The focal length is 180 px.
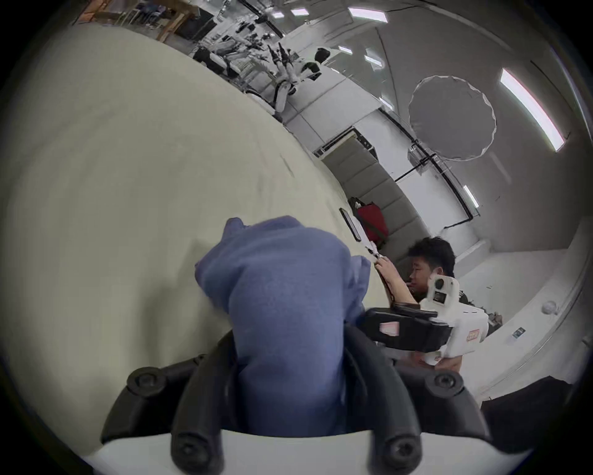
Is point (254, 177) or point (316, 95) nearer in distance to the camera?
point (254, 177)

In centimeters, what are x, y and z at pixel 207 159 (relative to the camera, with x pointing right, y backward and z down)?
(-11.4, -19.1, -10.1)

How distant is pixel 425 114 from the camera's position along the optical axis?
1.01 metres

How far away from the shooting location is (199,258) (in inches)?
4.81

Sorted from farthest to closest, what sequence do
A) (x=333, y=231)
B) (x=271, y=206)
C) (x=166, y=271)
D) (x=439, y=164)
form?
(x=439, y=164) → (x=333, y=231) → (x=271, y=206) → (x=166, y=271)

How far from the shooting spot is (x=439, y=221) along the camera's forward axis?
548.0 cm

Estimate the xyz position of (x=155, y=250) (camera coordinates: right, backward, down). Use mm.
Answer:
(-97, -94, 8)

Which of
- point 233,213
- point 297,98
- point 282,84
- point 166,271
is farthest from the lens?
point 297,98

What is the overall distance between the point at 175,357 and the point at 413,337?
22.0 cm

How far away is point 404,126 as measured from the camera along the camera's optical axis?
17.863 ft

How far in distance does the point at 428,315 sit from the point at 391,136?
318.90 inches

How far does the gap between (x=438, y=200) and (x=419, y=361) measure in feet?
25.55

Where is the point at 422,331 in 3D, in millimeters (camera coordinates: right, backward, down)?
(140, -143, 103)

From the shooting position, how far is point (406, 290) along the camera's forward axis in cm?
59.7

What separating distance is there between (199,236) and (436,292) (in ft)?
0.95

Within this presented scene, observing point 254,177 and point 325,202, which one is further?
point 325,202

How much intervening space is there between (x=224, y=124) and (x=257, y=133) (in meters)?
0.16

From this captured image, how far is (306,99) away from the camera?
2.76 metres

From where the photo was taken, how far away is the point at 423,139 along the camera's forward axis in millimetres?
1118

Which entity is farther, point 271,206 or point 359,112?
point 359,112

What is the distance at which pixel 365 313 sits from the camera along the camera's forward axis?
17.6cm

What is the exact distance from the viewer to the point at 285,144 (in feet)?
2.02

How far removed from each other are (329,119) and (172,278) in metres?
3.29
